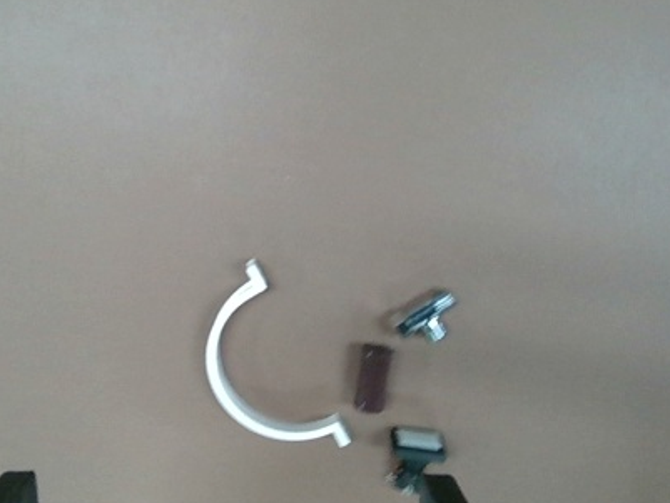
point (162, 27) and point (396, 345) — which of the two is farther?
point (396, 345)

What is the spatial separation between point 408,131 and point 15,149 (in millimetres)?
360

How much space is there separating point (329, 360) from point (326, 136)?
0.695ft

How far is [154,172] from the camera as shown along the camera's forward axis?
0.585 m

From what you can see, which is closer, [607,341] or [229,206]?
[229,206]

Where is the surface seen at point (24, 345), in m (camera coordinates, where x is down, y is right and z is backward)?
(0.092, -0.305, -0.606)

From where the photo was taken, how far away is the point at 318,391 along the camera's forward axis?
0.631 m

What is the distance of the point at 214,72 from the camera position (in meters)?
0.573

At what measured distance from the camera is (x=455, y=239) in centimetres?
61.2

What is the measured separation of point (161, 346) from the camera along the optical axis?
61.4 centimetres

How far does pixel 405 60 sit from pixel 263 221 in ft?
0.623

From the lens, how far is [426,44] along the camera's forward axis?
1.903 ft

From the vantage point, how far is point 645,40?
591 mm

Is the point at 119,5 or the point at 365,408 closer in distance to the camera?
the point at 119,5

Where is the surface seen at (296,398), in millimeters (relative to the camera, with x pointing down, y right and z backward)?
(144, -38, -631)

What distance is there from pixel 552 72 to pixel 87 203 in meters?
0.434

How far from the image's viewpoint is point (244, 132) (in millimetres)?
584

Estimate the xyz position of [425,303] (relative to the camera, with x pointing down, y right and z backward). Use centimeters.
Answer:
(4.8, 8.1, -60.6)

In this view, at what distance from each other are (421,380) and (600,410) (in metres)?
0.176

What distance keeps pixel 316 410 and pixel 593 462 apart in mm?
279

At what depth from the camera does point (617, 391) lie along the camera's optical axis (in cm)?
64.8
